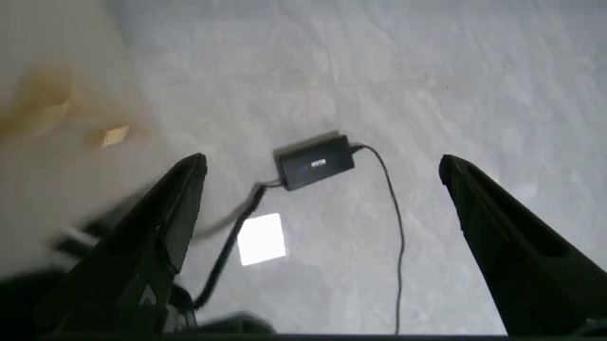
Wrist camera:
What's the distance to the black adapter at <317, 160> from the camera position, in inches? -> 32.2 inches, roughly.
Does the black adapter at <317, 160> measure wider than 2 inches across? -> Yes
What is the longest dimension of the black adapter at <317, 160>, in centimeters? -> 20.4 centimeters or so.
